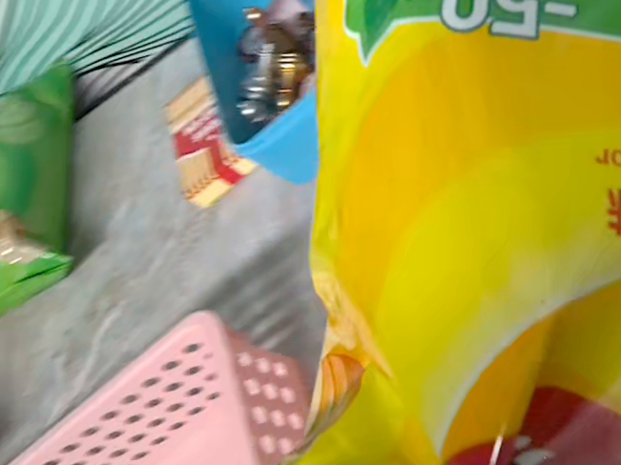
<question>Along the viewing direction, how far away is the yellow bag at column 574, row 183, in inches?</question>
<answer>3.7 inches</answer>
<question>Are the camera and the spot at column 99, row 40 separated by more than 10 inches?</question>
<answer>yes</answer>
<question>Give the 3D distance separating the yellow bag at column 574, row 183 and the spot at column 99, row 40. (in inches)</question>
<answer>24.4 inches</answer>
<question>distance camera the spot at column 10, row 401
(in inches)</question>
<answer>21.8 inches</answer>
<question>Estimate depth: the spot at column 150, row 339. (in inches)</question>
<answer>19.3 inches</answer>
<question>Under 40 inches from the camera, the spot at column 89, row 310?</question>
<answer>yes</answer>
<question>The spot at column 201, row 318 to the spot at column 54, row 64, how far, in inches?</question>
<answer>15.8 inches</answer>
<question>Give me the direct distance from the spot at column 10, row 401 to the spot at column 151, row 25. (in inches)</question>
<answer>12.1 inches</answer>
